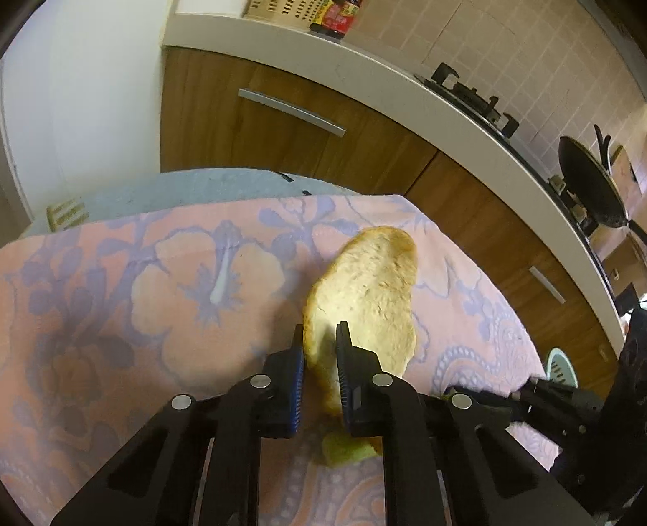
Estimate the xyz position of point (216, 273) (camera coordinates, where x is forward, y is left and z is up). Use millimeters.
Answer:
(125, 55, -5)

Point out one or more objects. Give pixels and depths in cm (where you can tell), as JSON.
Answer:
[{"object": "white counter", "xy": [365, 76], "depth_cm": 20.8}, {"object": "light blue trash basket", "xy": [562, 366]}, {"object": "stove", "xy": [469, 94], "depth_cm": 37.5}, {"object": "black pan", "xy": [591, 180]}, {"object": "bread slice", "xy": [367, 293], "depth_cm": 13.8}, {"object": "table stand brown wooden cupboards", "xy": [281, 117], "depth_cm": 27.2}]

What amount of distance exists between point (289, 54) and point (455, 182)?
0.241 metres

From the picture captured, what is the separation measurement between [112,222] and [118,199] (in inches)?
0.90

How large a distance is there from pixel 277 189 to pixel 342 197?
0.052 m

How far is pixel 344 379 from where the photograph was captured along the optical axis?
0.270ft

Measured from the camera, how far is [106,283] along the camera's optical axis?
0.094 metres

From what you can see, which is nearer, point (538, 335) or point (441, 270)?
point (441, 270)

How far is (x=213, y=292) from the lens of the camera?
119mm

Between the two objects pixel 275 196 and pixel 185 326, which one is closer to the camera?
pixel 185 326

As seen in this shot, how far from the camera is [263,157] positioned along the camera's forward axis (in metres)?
0.323

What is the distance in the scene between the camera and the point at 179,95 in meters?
0.268

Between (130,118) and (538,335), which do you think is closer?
(130,118)

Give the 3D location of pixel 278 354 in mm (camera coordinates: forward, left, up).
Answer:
(96, 18, -36)

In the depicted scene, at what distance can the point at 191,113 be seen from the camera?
0.290 meters

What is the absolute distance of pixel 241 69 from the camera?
231mm

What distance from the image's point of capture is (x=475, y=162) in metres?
0.234

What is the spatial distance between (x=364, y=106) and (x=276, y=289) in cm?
22.2
